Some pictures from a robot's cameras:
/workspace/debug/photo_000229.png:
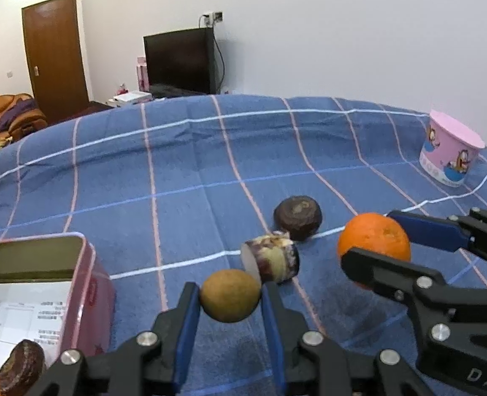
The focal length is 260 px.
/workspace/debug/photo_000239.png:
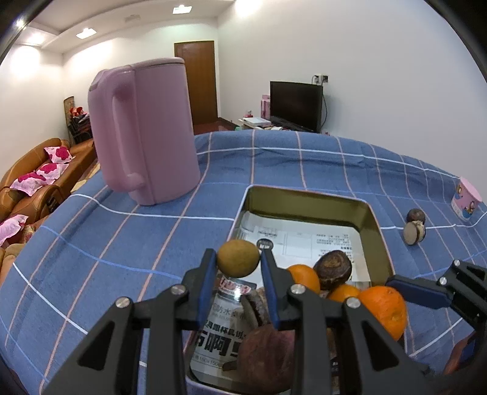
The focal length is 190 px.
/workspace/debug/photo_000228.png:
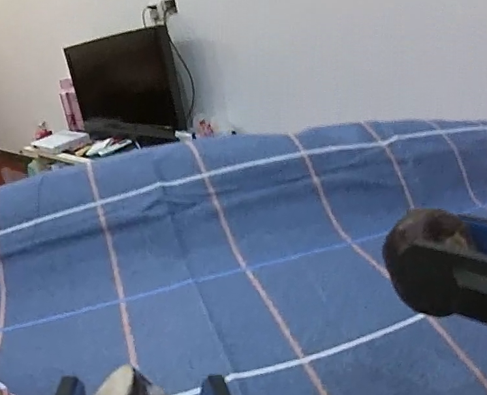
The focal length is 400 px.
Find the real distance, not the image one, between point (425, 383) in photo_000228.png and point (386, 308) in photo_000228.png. 6.1 cm
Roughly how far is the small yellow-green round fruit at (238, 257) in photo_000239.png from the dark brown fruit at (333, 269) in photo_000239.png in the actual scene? 9.3 cm
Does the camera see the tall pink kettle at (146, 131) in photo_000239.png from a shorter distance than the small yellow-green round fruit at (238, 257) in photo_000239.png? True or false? false
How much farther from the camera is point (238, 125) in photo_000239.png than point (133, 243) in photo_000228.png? 302.2 cm
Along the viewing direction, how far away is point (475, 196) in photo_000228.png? 37.4 cm
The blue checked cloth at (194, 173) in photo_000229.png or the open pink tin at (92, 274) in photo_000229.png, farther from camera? the blue checked cloth
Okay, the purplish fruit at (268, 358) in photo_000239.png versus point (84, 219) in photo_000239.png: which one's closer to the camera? the purplish fruit at (268, 358) in photo_000239.png
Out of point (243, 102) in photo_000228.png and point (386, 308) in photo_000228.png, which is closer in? point (386, 308) in photo_000228.png
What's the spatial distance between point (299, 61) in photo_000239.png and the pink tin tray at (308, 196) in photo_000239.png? 198.3 cm
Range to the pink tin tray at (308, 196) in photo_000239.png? 20.3 cm
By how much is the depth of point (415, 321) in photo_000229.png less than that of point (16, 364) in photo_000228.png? 12.1 cm
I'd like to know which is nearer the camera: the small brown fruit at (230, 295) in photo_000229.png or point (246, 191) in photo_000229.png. the small brown fruit at (230, 295) in photo_000229.png
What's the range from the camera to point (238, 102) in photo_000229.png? 30.8 cm
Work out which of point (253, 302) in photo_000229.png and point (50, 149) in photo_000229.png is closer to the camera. point (253, 302) in photo_000229.png
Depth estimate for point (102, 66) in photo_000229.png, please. 281.4 cm
